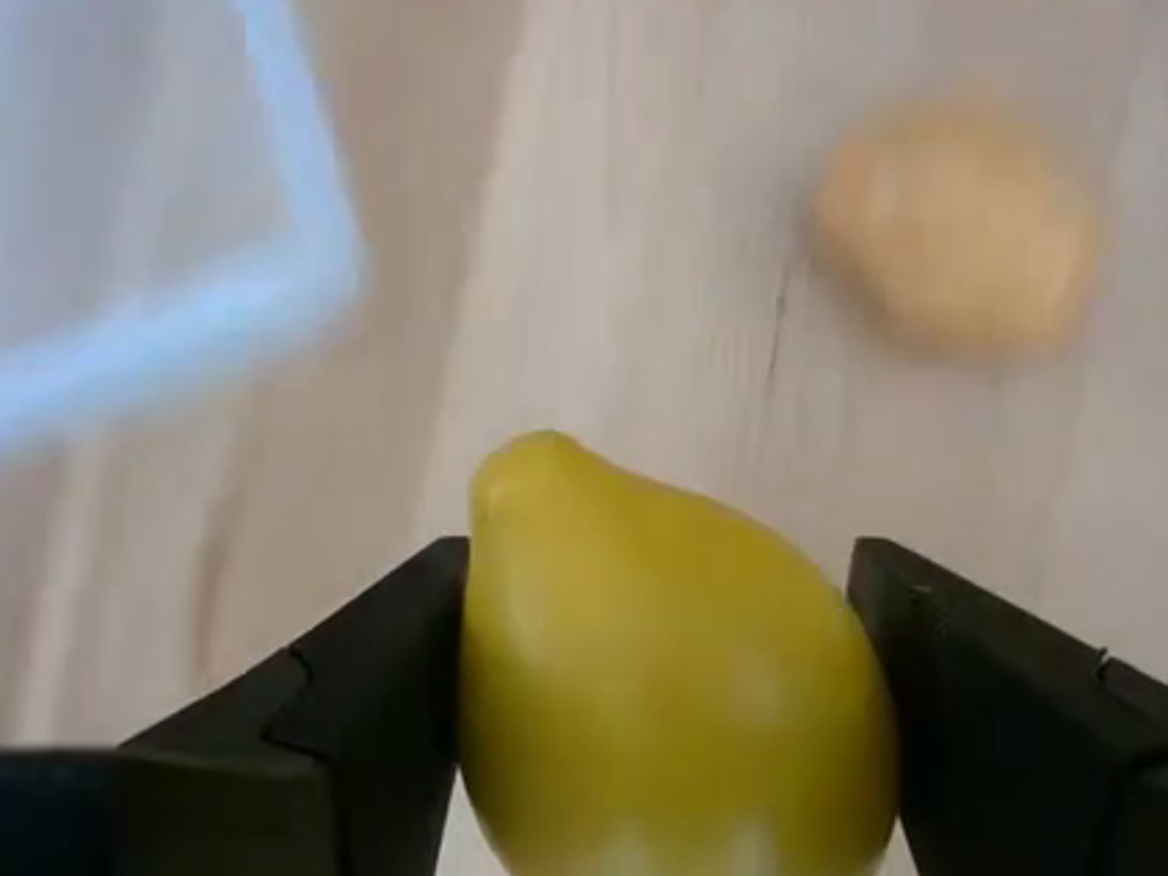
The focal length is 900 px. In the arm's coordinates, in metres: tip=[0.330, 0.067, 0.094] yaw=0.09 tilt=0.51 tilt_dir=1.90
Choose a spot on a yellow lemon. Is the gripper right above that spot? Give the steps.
Yellow lemon: at (680, 741)
Going straight down, the gripper lands at: (645, 584)
Offset right in the image ≈ 0.004 m
Offset up in the image ≈ -0.012 m
Image right, in the arm's axes = (cos(yaw), sin(yaw)) = (cos(0.09), sin(0.09)) = (0.996, 0.090)
Image up, in the arm's axes = (-sin(yaw), cos(yaw)) = (-0.090, 0.996)
Move = offset right · image right + offset up · image up = 0.004 · (0.996, 0.090) + (-0.012) · (-0.090, 0.996) = (0.005, -0.012) m
Target = tip + move = (0.330, 0.067) + (0.005, -0.012) = (0.335, 0.055) m
Distance to move = √(0.005² + (-0.012)²) = 0.013 m
Lined up (within 0.02 m)? 0.013 < 0.02, so yes
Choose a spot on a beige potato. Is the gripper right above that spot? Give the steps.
Beige potato: at (956, 216)
Going straight down, the gripper lands at: (645, 584)
Offset right in the image ≈ 0.058 m
Offset up in the image ≈ 0.068 m
Image right, in the arm's axes = (cos(yaw), sin(yaw)) = (cos(0.09), sin(0.09)) = (0.996, 0.090)
Image up, in the arm's axes = (-sin(yaw), cos(yaw)) = (-0.090, 0.996)
Move = offset right · image right + offset up · image up = 0.058 · (0.996, 0.090) + 0.068 · (-0.090, 0.996) = (0.052, 0.073) m
Target = tip + move = (0.330, 0.067) + (0.052, 0.073) = (0.382, 0.140) m
Distance to move = √(0.052² + 0.073²) = 0.090 m
Lined up (within 0.02 m)? 0.090 ≥ 0.02, so no
